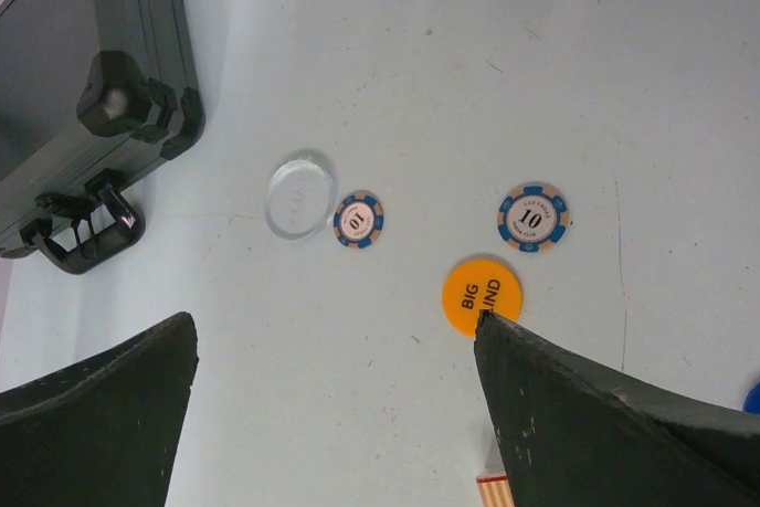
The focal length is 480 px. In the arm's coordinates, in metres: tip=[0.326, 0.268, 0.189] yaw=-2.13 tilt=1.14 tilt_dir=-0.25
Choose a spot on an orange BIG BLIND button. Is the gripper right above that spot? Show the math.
Orange BIG BLIND button: pixel (482, 293)
Where the gripper would land: (488, 332)
Offset right in the image: about -0.001 m
Offset up in the image: about 0.024 m
Image right, in the arm's axes = (cos(yaw), sin(yaw)) = (cos(-2.13), sin(-2.13)) = (-0.531, -0.848)
Image up, in the arm's axes = (-sin(yaw), cos(yaw)) = (0.848, -0.531)
Move = offset right * image right + offset up * image up = -0.001 * (-0.531, -0.848) + 0.024 * (0.848, -0.531) = (0.021, -0.012) m
Target = tip + move = (0.326, 0.268) + (0.021, -0.012) = (0.347, 0.256) m
Length of the move = sqrt(0.021^2 + (-0.012)^2) = 0.024 m
Lined up (within 0.02 m)? 0.024 >= 0.02, so no
